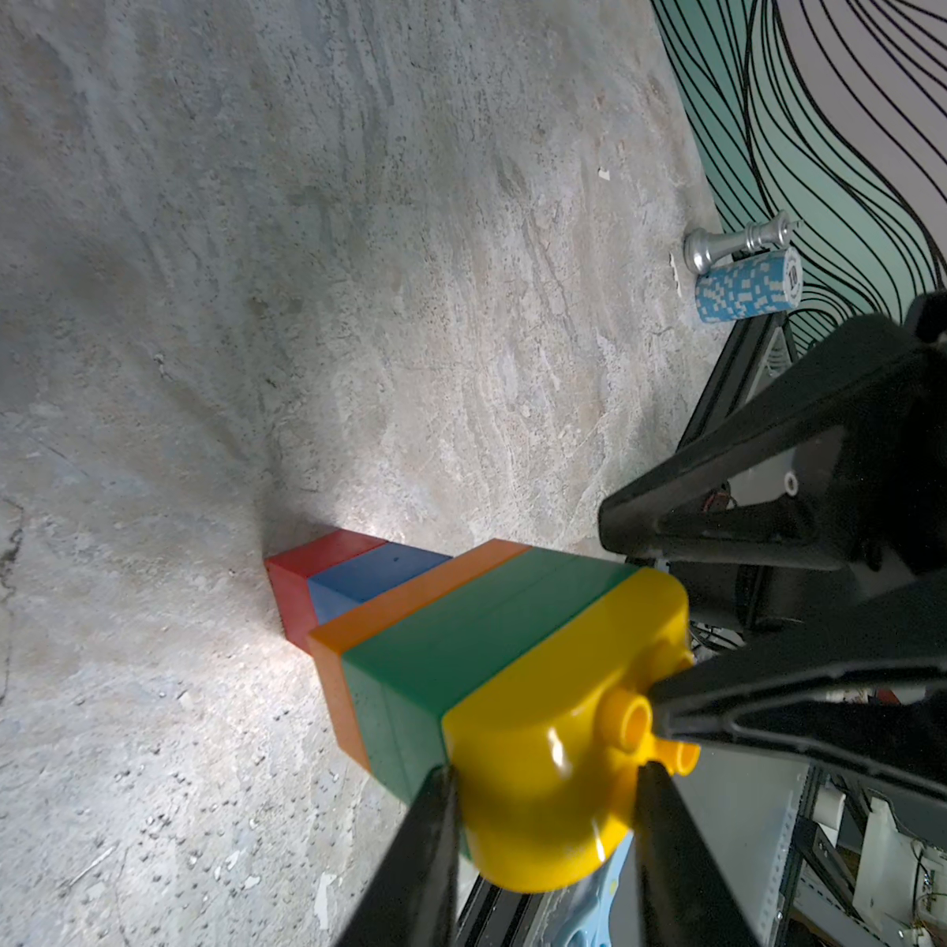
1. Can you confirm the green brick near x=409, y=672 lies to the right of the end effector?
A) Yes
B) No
B
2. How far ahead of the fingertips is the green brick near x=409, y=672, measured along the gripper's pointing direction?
16 millimeters
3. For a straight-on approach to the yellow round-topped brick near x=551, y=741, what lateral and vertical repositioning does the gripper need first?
1 millimeter right / 14 millimeters up
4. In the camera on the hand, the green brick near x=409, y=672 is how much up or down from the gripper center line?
9 millimeters up
